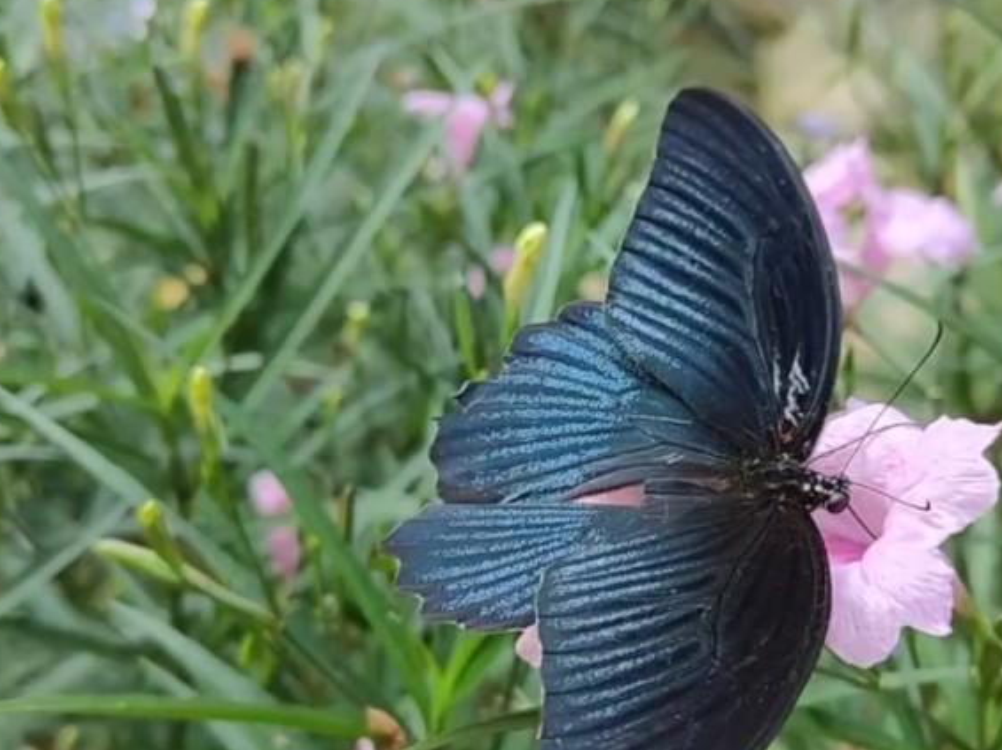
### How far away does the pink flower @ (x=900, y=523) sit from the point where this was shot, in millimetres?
366 mm

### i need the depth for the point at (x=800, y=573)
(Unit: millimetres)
333 mm

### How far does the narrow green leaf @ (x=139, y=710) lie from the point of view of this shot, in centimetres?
36.8 cm

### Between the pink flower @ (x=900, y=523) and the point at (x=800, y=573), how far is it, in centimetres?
3.8 cm

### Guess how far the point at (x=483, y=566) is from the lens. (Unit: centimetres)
34.7 cm

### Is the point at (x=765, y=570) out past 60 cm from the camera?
no

